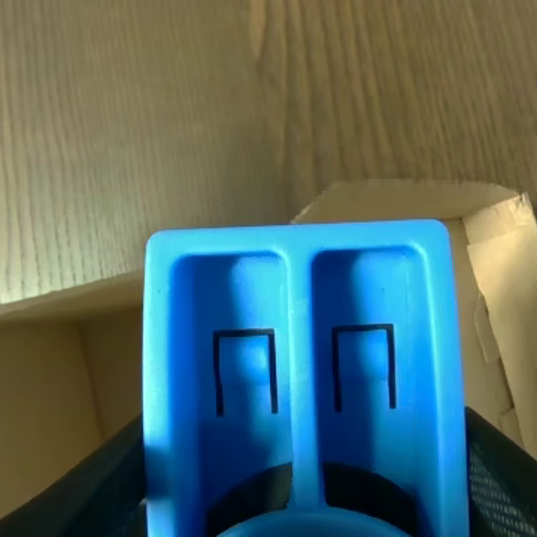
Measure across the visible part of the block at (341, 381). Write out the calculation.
Physical span ≈ 4.9 cm
Opposite edges: (143, 388), (461, 377)
Apparent span = √((461 - 143)² + (388 - 377)²) = 318 px
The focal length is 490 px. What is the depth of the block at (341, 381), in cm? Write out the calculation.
Distance = focal length × physical span / apparent span = 490 × 4.9 / 318 = 7.6 cm
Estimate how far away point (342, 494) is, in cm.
7.7
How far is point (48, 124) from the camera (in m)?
0.30
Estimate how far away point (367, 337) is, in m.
0.08
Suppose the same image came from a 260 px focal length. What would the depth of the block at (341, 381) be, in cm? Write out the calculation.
Distance = focal length × physical span / apparent span = 260 × 4.9 / 318 = 4.0 cm
